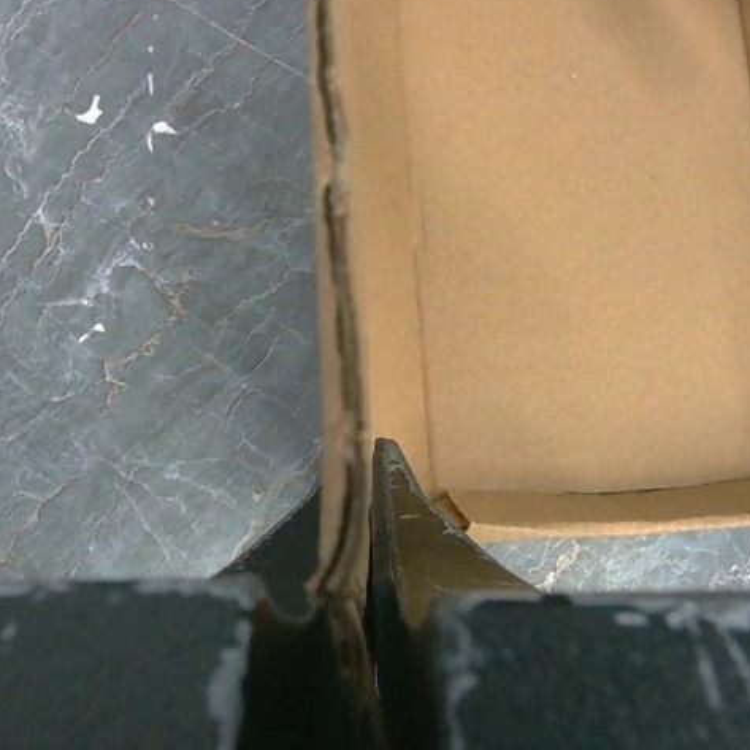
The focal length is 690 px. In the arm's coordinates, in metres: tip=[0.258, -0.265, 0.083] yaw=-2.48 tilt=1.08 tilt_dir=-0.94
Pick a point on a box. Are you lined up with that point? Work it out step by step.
Box: pixel (596, 322)
Where the gripper would land if lowered straight down: (357, 473)
Error right in the image ~ 0.080 m
Error up in the image ~ 0.049 m
Image right, in the arm's axes = (cos(yaw), sin(yaw)) = (cos(-2.48), sin(-2.48)) = (-0.789, -0.614)
Image up, in the arm's axes = (-sin(yaw), cos(yaw)) = (0.614, -0.789)
Move = error right * image right + error up * image up = 0.080 * (-0.789, -0.614) + 0.049 * (0.614, -0.789) = (-0.033, -0.088) m
Goal = tip + move = (0.258, -0.265) + (-0.033, -0.088) = (0.225, -0.353) m
Distance to move = sqrt((-0.033)**2 + (-0.088)**2) = 0.094 m
Lined up (within 0.02 m)? 0.094 >= 0.02, so no
